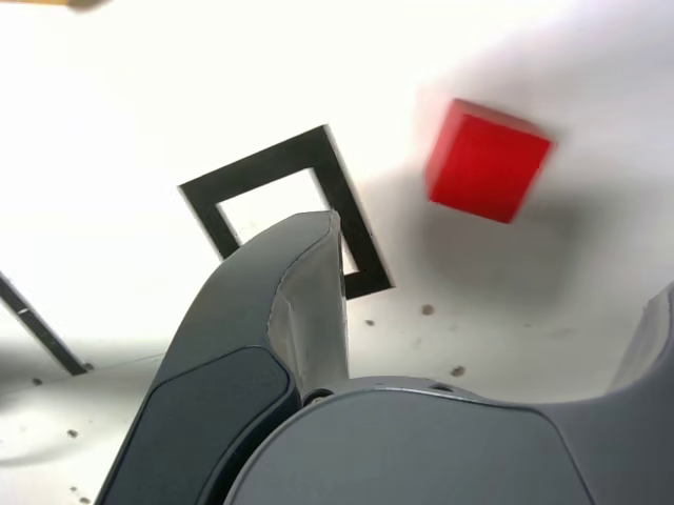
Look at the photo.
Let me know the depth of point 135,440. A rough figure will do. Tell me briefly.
Maybe 6 centimeters.

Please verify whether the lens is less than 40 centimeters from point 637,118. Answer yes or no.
yes

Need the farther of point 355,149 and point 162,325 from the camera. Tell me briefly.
My answer is point 162,325.

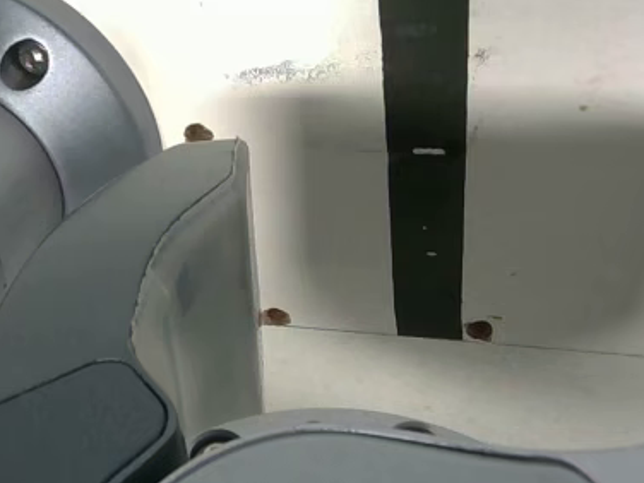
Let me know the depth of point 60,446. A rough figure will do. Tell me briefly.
Maybe 6 centimeters.

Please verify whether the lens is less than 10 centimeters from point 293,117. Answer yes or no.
no

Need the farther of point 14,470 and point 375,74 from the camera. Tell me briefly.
My answer is point 375,74.

